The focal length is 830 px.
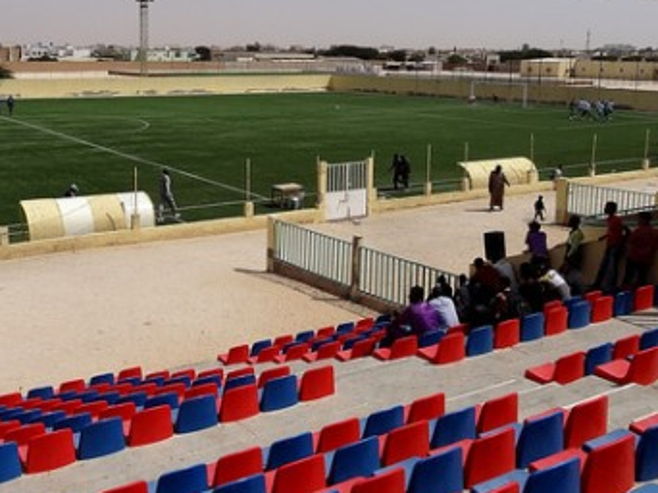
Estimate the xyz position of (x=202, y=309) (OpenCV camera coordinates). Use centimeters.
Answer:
(-263, 130, 1732)

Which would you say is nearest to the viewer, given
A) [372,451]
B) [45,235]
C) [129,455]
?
[372,451]

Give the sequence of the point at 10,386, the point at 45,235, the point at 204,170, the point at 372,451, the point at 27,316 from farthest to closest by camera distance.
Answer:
the point at 204,170 → the point at 45,235 → the point at 27,316 → the point at 10,386 → the point at 372,451

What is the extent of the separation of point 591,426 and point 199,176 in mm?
27127

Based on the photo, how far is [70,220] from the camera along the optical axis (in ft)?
70.8

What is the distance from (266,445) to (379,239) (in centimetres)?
1509

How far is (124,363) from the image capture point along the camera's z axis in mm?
14535

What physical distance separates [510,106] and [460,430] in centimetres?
6409

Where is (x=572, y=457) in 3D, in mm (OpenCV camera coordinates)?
(1572, 1361, 5741)

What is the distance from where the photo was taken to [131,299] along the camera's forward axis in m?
17.7

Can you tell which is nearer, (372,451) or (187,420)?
(372,451)

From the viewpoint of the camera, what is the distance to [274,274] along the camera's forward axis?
20297 millimetres

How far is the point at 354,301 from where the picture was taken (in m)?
18.3

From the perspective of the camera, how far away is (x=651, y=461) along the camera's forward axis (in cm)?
630

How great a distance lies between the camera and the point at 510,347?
11.5 metres

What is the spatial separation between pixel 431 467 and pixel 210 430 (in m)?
3.55

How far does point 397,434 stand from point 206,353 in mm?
8705

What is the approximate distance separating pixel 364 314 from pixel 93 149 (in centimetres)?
2636

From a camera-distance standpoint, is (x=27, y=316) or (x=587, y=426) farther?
(x=27, y=316)

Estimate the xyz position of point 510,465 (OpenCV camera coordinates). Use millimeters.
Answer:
(1350, 1628, 6578)

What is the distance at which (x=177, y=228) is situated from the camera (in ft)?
75.6

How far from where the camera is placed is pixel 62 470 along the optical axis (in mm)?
7920

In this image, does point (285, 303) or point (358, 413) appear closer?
point (358, 413)
